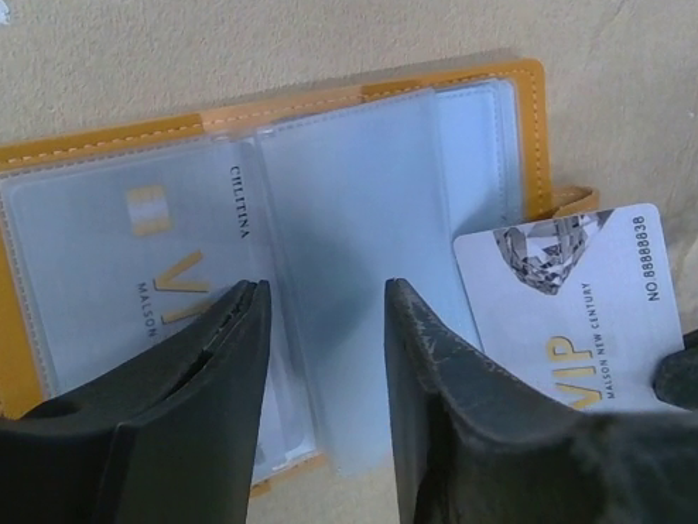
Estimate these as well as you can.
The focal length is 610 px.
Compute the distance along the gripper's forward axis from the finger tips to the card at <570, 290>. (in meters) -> 0.01 m
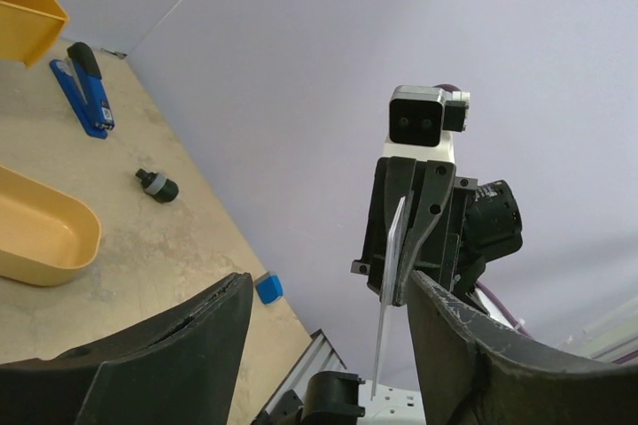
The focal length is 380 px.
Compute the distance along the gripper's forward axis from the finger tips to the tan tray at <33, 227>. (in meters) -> 0.19 m
